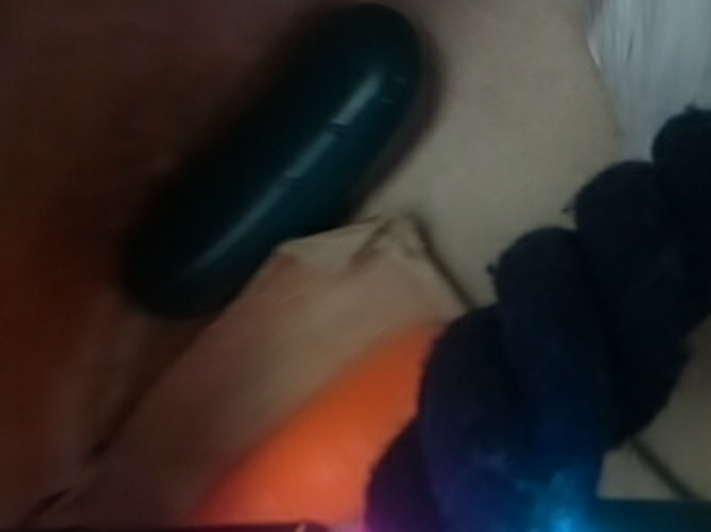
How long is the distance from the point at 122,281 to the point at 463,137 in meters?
0.075

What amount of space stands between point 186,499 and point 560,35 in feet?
0.455

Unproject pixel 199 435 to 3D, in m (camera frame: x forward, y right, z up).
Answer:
(0.171, -0.038, -0.041)

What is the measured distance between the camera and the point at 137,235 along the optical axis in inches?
5.62

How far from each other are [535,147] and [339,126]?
39mm

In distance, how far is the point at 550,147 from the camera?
13.7 cm

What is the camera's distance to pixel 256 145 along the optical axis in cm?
13.4

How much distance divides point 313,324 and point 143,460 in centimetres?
6.0

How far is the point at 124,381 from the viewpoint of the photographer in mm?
166

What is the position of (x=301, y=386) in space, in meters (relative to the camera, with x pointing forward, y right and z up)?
(0.162, -0.013, -0.027)

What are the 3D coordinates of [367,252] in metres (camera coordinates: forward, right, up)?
(0.145, 0.002, 0.003)

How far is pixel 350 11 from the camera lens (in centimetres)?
13.0

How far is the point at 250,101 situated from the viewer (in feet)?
0.454

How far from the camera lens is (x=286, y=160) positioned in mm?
132

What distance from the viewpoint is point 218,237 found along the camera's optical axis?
0.453 ft

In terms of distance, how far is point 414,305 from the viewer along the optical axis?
149 mm

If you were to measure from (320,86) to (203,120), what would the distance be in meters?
0.023

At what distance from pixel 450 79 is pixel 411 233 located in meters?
0.031
